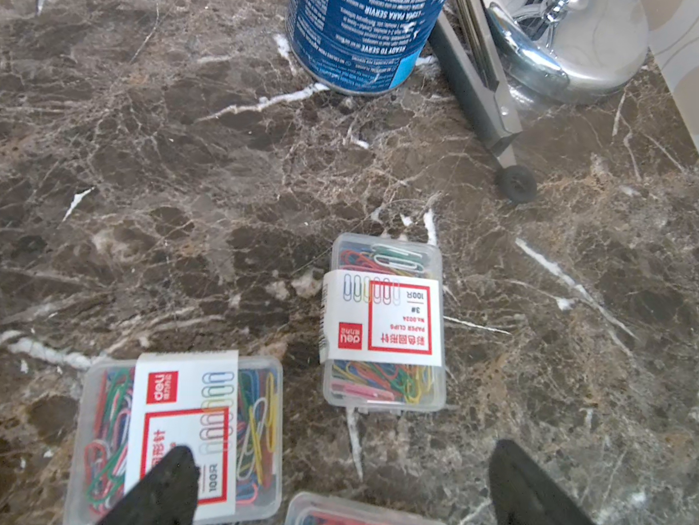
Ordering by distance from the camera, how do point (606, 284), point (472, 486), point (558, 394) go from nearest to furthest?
1. point (472, 486)
2. point (558, 394)
3. point (606, 284)

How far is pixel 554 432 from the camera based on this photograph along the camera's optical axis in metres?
0.197

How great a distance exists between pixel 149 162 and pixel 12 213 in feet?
0.193

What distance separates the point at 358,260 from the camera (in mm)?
172

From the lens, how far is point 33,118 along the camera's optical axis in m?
0.177

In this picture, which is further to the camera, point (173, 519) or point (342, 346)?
point (342, 346)

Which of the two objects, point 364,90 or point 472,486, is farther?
point 364,90

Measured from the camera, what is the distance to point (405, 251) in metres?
0.179

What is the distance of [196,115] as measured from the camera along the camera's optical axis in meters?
0.197

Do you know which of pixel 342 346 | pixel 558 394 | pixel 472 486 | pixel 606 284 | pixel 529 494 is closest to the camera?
pixel 529 494

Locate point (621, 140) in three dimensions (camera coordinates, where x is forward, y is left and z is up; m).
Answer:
(0.269, -0.191, 0.080)

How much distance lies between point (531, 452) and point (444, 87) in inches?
7.86

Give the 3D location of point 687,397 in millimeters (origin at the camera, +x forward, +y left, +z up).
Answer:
(222, -191, -71)

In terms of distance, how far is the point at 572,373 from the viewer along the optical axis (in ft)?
0.684

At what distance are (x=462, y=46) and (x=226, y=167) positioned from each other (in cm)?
17.4

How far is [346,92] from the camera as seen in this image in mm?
223

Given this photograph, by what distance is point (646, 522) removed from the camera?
0.195m

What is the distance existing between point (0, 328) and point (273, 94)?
0.160 m

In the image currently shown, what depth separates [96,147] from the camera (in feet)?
0.592

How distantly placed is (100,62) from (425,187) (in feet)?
0.600

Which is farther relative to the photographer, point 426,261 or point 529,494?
point 426,261

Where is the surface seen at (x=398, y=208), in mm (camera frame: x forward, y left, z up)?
(211, -27, 28)

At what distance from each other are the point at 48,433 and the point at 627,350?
11.12 inches
